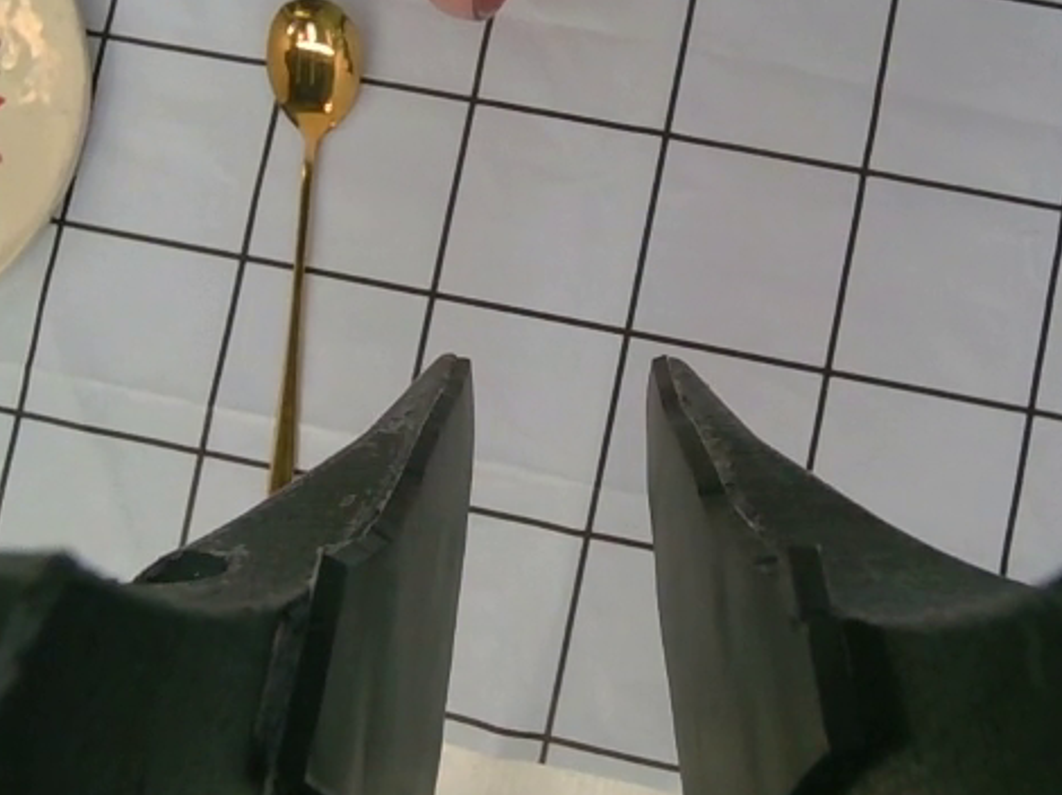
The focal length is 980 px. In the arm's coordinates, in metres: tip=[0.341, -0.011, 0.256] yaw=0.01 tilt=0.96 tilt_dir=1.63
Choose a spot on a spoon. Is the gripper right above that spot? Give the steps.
Spoon: pixel (312, 55)
Where the gripper would land: (609, 347)
Error right in the picture ~ -0.117 m
Error up in the picture ~ 0.116 m
Picture right, in the arm's axes = (cos(yaw), sin(yaw)) = (cos(0.01), sin(0.01)) = (1.000, 0.010)
Picture up, in the arm's axes = (-sin(yaw), cos(yaw)) = (-0.010, 1.000)
Move = error right * picture right + error up * picture up = -0.117 * (1.000, 0.010) + 0.116 * (-0.010, 1.000) = (-0.118, 0.115) m
Target = tip + move = (0.341, -0.011) + (-0.118, 0.115) = (0.223, 0.104) m
Distance to move = sqrt((-0.118)**2 + 0.115**2) = 0.165 m
Lined up (within 0.02 m)? 0.165 >= 0.02, so no
